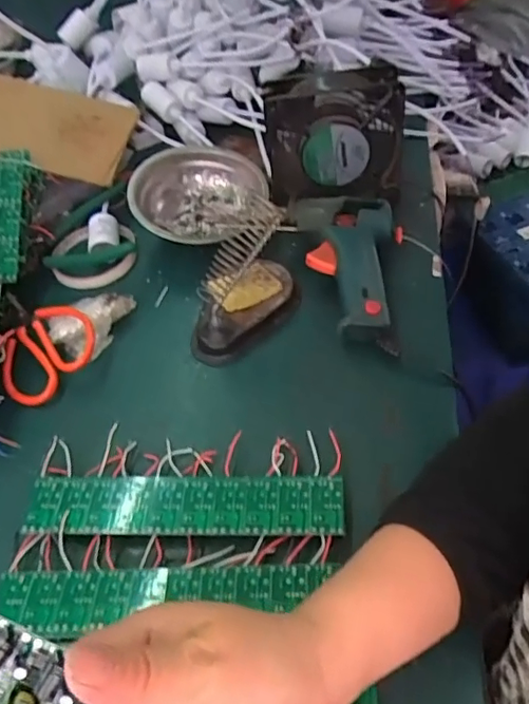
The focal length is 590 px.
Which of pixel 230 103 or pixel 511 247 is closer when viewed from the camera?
pixel 230 103

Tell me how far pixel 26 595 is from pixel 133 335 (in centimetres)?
22.9

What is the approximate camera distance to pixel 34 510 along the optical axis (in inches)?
15.14

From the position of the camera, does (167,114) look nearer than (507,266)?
Yes

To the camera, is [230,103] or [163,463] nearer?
[163,463]

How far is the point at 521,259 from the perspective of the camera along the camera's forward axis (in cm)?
78.1

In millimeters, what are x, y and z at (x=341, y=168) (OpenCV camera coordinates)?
(71, -170, 552)

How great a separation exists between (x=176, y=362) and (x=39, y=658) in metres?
0.293

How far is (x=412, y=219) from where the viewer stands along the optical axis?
56.6 centimetres

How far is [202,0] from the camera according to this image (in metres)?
0.732

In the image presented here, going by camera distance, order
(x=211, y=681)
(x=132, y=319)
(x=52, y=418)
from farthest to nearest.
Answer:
(x=132, y=319), (x=52, y=418), (x=211, y=681)

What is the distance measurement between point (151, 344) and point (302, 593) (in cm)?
25.1

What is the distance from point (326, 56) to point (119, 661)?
57.4 cm

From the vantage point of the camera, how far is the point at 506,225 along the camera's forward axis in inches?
32.43

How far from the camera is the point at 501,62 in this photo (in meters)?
1.181

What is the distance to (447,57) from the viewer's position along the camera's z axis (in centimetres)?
77.7

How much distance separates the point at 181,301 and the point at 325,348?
13.8 cm

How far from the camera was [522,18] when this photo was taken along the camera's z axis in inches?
43.68

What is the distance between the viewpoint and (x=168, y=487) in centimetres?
38.7

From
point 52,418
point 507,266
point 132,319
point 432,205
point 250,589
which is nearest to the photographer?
point 250,589

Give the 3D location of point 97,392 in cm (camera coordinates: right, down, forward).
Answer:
(-13.3, 3.2, 47.4)

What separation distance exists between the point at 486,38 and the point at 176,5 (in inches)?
27.90

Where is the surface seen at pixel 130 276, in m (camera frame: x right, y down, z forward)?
(-0.125, -0.071, 0.556)
